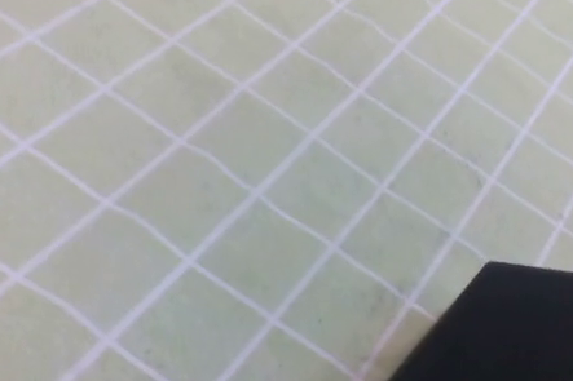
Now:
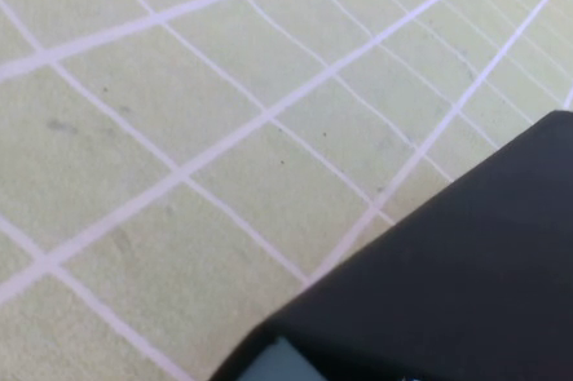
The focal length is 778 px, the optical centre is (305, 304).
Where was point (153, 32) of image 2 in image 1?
[183, 278]
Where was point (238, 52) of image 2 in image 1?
[251, 264]
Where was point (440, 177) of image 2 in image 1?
[424, 319]
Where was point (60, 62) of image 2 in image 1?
[116, 340]
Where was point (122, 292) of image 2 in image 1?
out of view
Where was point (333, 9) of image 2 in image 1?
[342, 170]
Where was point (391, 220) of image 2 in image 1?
out of view
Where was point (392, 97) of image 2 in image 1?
[389, 249]
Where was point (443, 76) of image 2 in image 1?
[447, 199]
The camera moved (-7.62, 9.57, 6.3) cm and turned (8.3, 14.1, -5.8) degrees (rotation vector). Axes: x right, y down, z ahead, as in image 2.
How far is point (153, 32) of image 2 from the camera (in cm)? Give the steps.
Same point in image 1: (183, 278)
Lens distortion: small
Without the rotation = (183, 278) rotated by (-8.3, -14.1, 5.8) degrees = (-29, 370)
Disparity in y = 370 - 32 = 338 px
Pixels from centre = 370 - 304 = 66 px
Depth = (focal length * move down - pixels from centre * move ahead) / disparity = (778 * 9.57 - 66 * 6.3) / 338 = (7445.46 - 415.8) / 338 = 7029.66 / 338 = 20.8 cm
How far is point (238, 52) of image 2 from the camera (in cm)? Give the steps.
Same point in image 1: (251, 264)
Lens distortion: small
Without the rotation = (251, 264) rotated by (-8.3, -14.1, 5.8) degrees = (50, 363)
Disparity in y = 363 - 52 = 311 px
Pixels from centre = 363 - 304 = 59 px
Depth = (focal length * move down - pixels from centre * move ahead) / disparity = (778 * 9.57 - 59 * 6.3) / 311 = (7445.46 - 371.7) / 311 = 7073.76 / 311 = 22.7 cm
